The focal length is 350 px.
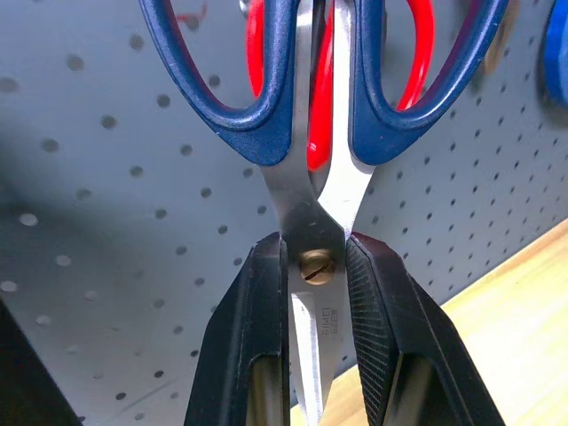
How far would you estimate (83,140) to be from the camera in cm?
15.9

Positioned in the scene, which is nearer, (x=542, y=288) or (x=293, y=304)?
(x=293, y=304)

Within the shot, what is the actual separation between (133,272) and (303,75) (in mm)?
162

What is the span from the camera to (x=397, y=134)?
0.273 feet

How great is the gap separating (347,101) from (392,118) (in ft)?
0.04

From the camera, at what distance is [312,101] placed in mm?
86

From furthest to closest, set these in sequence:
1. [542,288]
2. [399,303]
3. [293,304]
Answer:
[542,288]
[293,304]
[399,303]

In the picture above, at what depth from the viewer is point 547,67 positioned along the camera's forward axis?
0.820ft

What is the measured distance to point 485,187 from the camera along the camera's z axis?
306 mm

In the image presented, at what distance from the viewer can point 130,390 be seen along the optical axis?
24.1cm

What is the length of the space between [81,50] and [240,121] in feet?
0.37

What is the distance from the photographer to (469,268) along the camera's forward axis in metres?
0.35

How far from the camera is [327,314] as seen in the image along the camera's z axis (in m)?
0.11

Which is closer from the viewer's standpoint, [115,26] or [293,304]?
[293,304]

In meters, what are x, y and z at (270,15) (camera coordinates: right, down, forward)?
(-0.003, -0.042, 0.073)

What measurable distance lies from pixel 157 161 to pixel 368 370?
0.14 metres

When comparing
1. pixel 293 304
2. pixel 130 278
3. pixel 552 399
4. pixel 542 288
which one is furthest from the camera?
pixel 542 288

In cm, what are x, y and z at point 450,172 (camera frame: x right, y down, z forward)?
(13.1, -3.3, 27.4)

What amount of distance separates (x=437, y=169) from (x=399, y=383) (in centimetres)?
23.4

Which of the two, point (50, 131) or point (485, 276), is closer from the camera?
point (50, 131)

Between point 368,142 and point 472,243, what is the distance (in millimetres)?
305

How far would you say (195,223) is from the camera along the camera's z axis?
7.89 inches

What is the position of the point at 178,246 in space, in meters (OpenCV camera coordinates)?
(-0.061, 0.018, 0.203)
